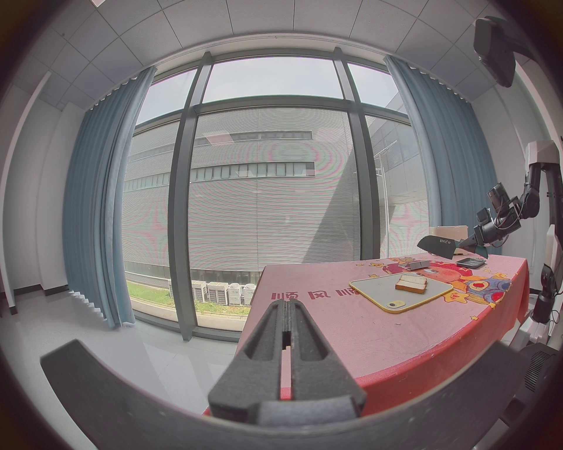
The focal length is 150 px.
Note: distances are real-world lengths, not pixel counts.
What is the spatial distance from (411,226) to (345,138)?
987 mm

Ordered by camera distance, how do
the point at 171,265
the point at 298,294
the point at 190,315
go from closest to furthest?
the point at 298,294
the point at 171,265
the point at 190,315

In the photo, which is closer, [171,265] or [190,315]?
[171,265]

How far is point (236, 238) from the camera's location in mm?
1131

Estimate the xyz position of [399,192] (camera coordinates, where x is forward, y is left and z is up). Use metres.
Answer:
(1.135, -1.046, 0.284)

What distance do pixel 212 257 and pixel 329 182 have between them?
1087 mm

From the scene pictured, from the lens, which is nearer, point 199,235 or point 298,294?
point 298,294

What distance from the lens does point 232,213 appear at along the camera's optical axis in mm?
1130

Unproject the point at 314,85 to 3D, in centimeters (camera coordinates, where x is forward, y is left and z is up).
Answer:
(114.2, -31.9, 134.2)

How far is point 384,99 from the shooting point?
1139 millimetres

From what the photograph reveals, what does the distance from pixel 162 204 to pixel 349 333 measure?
1.475 m

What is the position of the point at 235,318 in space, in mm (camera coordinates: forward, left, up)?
(1139, 389, -793)

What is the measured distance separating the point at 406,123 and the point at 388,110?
0.286 m

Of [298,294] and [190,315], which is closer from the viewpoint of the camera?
[298,294]

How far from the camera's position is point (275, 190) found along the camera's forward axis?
1130 millimetres

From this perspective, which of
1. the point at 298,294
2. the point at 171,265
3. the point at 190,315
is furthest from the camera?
the point at 190,315

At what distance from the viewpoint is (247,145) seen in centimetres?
112.8

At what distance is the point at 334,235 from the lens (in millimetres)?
1134

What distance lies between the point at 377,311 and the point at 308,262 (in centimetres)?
89.3

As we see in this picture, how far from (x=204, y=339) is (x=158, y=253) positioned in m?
0.827

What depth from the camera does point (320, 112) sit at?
1.135 m

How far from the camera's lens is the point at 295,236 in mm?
1133

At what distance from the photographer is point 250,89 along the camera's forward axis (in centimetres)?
112.3
